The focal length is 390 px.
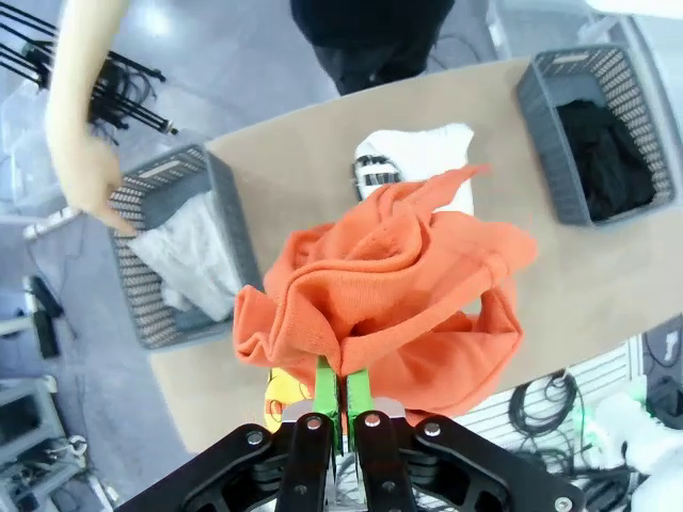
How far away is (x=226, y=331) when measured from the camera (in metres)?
0.58

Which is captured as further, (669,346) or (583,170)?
(669,346)

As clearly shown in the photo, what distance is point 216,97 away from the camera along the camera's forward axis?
5.129 feet

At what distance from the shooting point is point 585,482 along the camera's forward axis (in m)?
0.77

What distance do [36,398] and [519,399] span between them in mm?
2314

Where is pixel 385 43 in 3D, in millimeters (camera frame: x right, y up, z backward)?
(93, 446, -715)

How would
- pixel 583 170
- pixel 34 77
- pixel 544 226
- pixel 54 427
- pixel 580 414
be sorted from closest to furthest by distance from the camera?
1. pixel 583 170
2. pixel 544 226
3. pixel 580 414
4. pixel 34 77
5. pixel 54 427

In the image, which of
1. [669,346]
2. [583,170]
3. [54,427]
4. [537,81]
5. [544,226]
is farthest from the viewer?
[54,427]

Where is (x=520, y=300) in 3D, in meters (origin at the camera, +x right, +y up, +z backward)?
(0.322, -0.077, -0.640)

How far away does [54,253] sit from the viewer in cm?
169.7

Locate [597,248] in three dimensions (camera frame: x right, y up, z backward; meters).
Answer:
(0.485, 0.018, -0.620)

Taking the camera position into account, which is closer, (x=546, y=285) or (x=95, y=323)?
(x=546, y=285)

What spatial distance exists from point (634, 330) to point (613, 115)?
1.400 feet

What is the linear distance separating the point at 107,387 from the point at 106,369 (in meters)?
0.11

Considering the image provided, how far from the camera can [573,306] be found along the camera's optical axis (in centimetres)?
63.0

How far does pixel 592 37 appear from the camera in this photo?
4.450 ft

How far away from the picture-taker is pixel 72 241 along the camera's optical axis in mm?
1681

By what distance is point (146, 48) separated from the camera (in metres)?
1.59

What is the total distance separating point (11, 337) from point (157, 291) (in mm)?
2130

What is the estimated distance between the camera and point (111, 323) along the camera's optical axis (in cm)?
167.6

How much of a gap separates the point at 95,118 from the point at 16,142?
1.880 feet

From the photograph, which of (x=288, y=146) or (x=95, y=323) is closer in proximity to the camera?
(x=288, y=146)

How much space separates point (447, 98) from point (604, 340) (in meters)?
0.56
